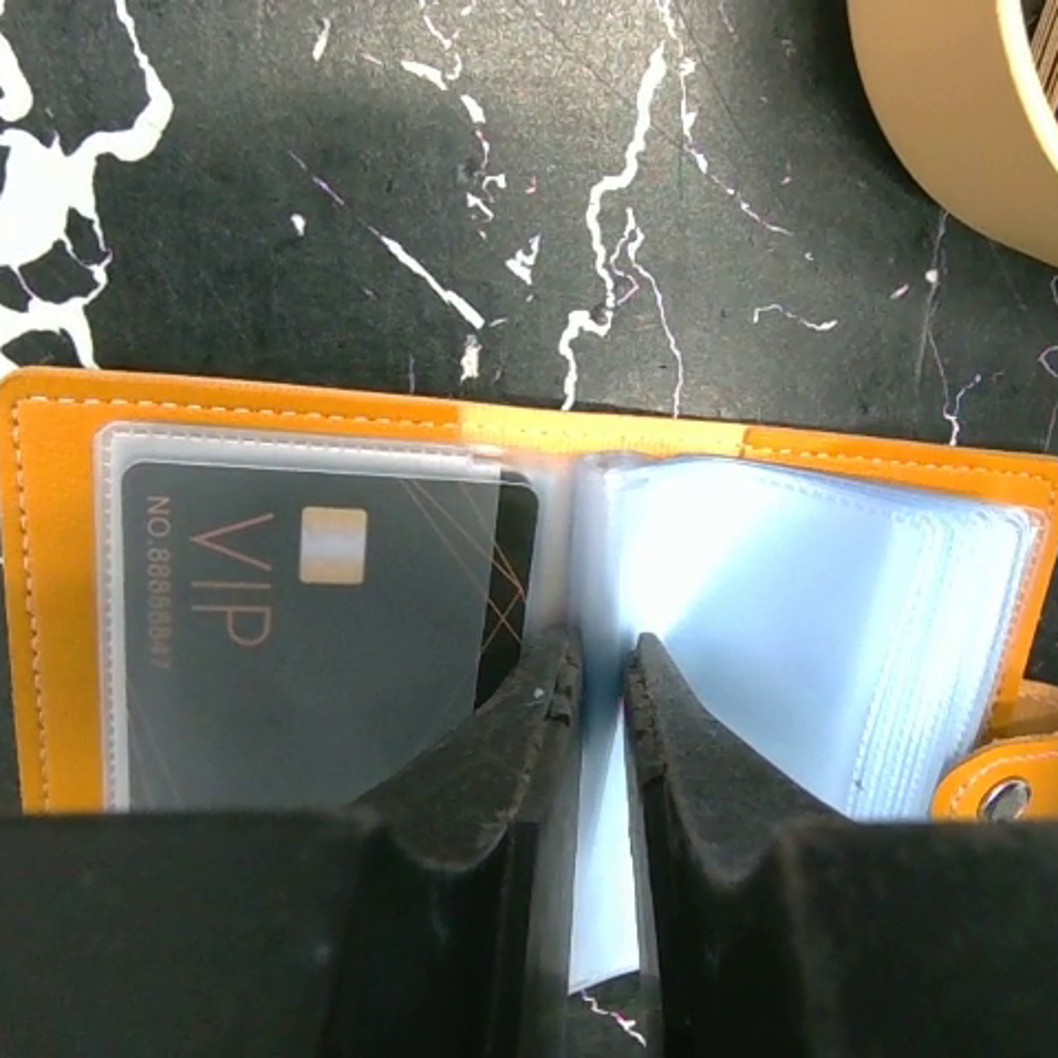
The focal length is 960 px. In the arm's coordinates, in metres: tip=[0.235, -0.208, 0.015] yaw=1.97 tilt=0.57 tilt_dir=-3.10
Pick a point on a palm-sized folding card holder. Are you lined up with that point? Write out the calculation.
Palm-sized folding card holder: pixel (580, 530)
Spot straight below the gripper: (595, 640)
Gap right in the picture ~ -0.005 m
Gap up in the picture ~ 0.023 m
Picture right, in the arm's axes = (cos(yaw), sin(yaw)) = (cos(1.97), sin(1.97)) = (-0.389, 0.921)
Picture up, in the arm's axes = (-sin(yaw), cos(yaw)) = (-0.921, -0.389)
Move = gap right * picture right + gap up * picture up = -0.005 * (-0.389, 0.921) + 0.023 * (-0.921, -0.389) = (-0.019, -0.014) m
New position = tip + move = (0.235, -0.208) + (-0.019, -0.014) = (0.216, -0.222) m
Distance to move = sqrt((-0.019)**2 + (-0.014)**2) = 0.024 m
Lined up (within 0.02 m)? 0.024 >= 0.02, so no
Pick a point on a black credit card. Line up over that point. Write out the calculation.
Black credit card: pixel (294, 642)
Spot straight below the gripper: (595, 640)
Gap right in the picture ~ -0.045 m
Gap up in the picture ~ 0.009 m
Picture right, in the arm's axes = (cos(yaw), sin(yaw)) = (cos(1.97), sin(1.97)) = (-0.389, 0.921)
Picture up, in the arm's axes = (-sin(yaw), cos(yaw)) = (-0.921, -0.389)
Move = gap right * picture right + gap up * picture up = -0.045 * (-0.389, 0.921) + 0.009 * (-0.921, -0.389) = (0.009, -0.045) m
New position = tip + move = (0.235, -0.208) + (0.009, -0.045) = (0.244, -0.253) m
Distance to move = sqrt(0.009**2 + (-0.045)**2) = 0.046 m
Lined up before the move (within 0.02 m)? 0.046 >= 0.02, so no
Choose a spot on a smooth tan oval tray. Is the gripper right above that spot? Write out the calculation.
Smooth tan oval tray: pixel (1021, 155)
Spot straight below the gripper: (595, 640)
Gap right in the picture ~ 0.036 m
Gap up in the picture ~ 0.072 m
Picture right, in the arm's axes = (cos(yaw), sin(yaw)) = (cos(1.97), sin(1.97)) = (-0.389, 0.921)
Picture up, in the arm's axes = (-sin(yaw), cos(yaw)) = (-0.921, -0.389)
Move = gap right * picture right + gap up * picture up = 0.036 * (-0.389, 0.921) + 0.072 * (-0.921, -0.389) = (-0.080, 0.005) m
New position = tip + move = (0.235, -0.208) + (-0.080, 0.005) = (0.155, -0.203) m
Distance to move = sqrt((-0.080)**2 + 0.005**2) = 0.080 m
Lined up (within 0.02 m)? 0.080 >= 0.02, so no
